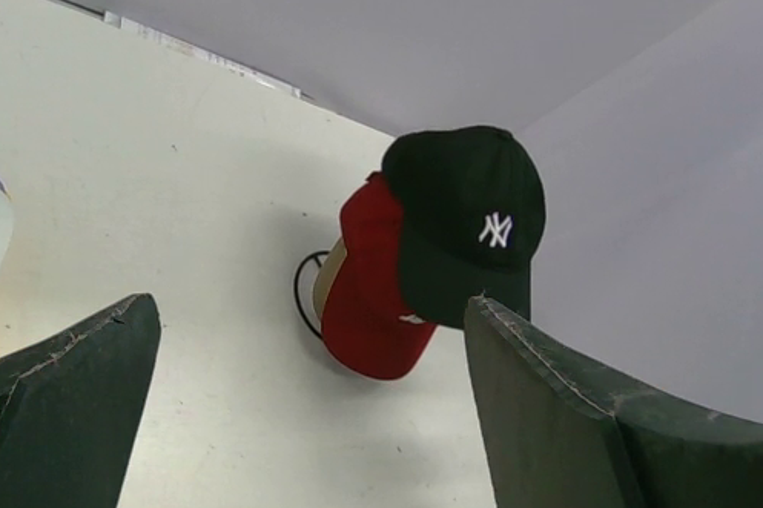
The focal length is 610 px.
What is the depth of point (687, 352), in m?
0.833
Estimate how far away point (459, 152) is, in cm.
61.9
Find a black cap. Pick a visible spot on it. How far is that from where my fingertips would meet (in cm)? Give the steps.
Where the fingertips would meet: pixel (309, 309), depth ≈ 14.9 cm
Black cap: pixel (465, 214), depth ≈ 60.5 cm
Ahead = object depth − fingertip depth = 60.5 − 14.9 = 45.6 cm
Right of the fingertips ≈ 14.1 cm
Down from the fingertips ≈ -4.5 cm
Total distance = √(ahead² + right² + down²) = √(45.6² + 14.1² + (-4.5)²) = 47.9 cm
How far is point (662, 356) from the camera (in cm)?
85.9
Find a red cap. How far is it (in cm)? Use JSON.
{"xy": [373, 306], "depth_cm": 69.5}
